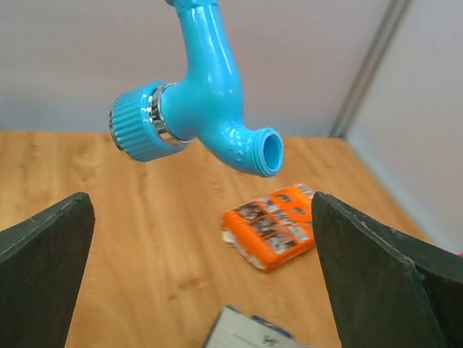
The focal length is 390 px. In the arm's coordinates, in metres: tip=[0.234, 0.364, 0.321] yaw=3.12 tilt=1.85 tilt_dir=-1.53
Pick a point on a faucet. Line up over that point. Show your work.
Faucet: pixel (209, 95)
Going straight down, the gripper lands: below the picture
Error right in the picture ≈ 0.001 m
Error up in the picture ≈ 0.037 m
Picture right, in the arm's axes = (cos(yaw), sin(yaw)) = (cos(3.12), sin(3.12)) = (-1.000, 0.022)
Picture up, in the arm's axes = (-sin(yaw), cos(yaw)) = (-0.022, -1.000)
Move = error right * picture right + error up * picture up = 0.001 * (-1.000, 0.022) + 0.037 * (-0.022, -1.000) = (-0.002, -0.037) m
New position = tip + move = (0.234, 0.364) + (-0.002, -0.037) = (0.232, 0.327) m
Distance to move = sqrt((-0.002)^2 + (-0.037)^2) = 0.037 m
Lined up already (within 0.02 m)? 0.037 >= 0.02, so no
